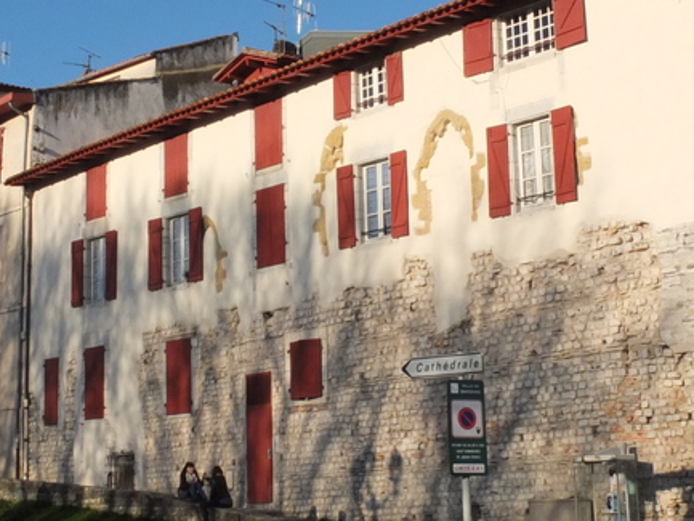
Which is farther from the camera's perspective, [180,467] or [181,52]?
[181,52]

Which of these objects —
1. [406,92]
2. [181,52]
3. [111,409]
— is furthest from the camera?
[181,52]

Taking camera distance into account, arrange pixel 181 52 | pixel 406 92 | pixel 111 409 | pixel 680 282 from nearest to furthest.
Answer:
1. pixel 680 282
2. pixel 406 92
3. pixel 111 409
4. pixel 181 52

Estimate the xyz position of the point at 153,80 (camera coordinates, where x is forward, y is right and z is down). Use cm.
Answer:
(3885, -532, -492)

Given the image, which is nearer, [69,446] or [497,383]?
[497,383]

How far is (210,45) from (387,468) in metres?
17.2

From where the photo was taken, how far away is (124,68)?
40162 mm

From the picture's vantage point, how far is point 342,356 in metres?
27.3

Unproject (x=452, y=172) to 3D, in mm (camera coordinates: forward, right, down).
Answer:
(25420, 1851, -1563)

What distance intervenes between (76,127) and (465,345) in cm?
1609

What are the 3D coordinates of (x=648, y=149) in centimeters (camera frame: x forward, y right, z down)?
(2243, 463, -172)

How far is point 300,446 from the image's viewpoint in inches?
1111

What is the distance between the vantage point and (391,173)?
26.6 metres

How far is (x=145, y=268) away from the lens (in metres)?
32.3

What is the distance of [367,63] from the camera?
27374 mm

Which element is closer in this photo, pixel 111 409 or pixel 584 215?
pixel 584 215

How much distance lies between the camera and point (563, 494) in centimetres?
2297

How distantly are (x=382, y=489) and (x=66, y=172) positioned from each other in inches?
526

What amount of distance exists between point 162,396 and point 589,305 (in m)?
11.8

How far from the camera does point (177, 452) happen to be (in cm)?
3106

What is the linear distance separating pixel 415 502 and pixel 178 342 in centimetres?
774

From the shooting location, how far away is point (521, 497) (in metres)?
23.8

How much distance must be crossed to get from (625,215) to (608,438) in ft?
11.3
